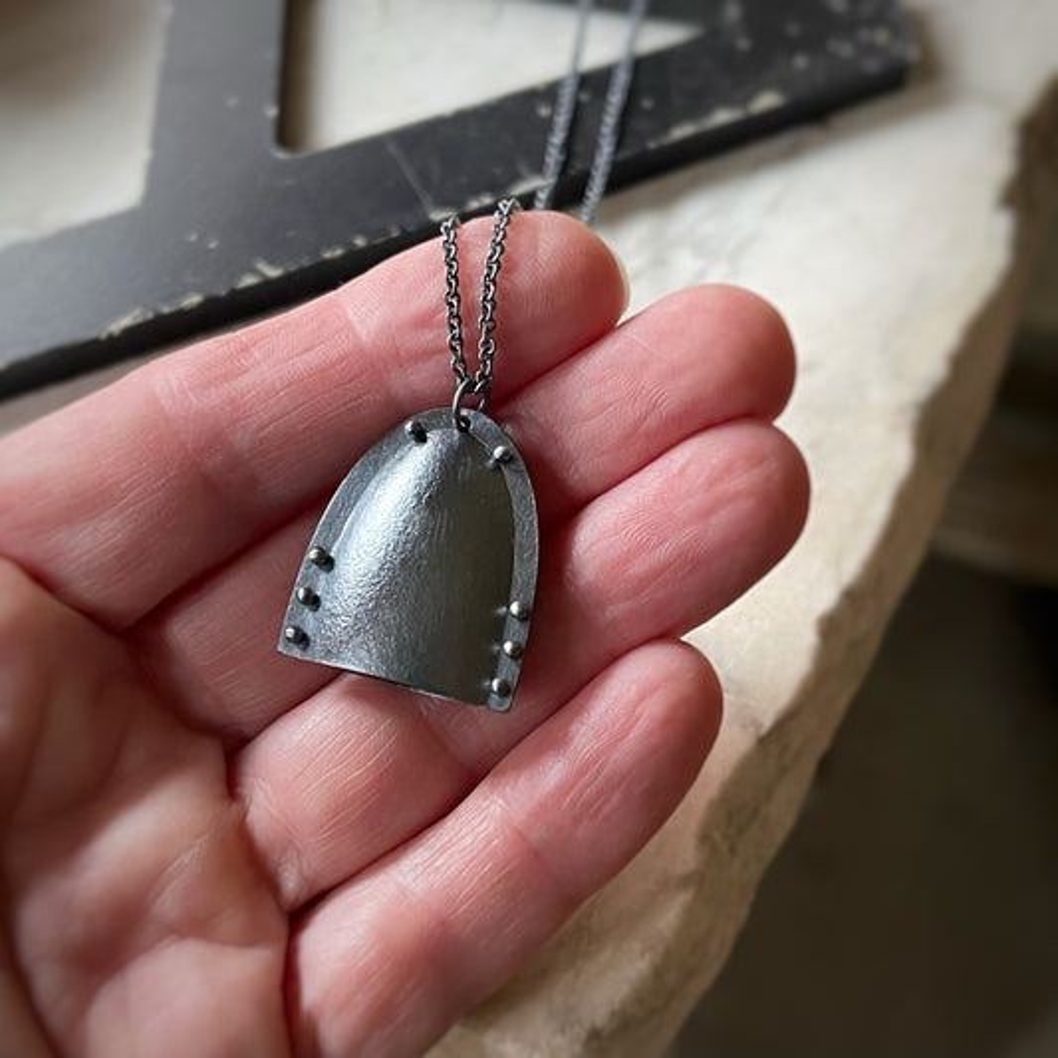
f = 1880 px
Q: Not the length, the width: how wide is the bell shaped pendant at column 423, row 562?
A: My estimate is 20 millimeters.
